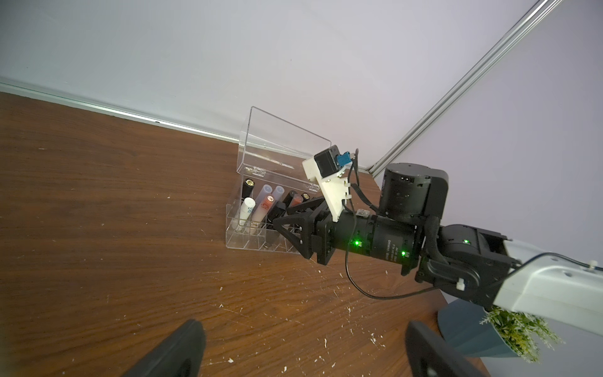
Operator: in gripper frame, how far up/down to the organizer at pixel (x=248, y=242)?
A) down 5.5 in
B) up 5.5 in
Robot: A
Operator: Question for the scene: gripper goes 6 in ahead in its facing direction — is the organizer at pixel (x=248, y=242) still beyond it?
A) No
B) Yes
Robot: B
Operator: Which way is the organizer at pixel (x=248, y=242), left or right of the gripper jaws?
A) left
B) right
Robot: A
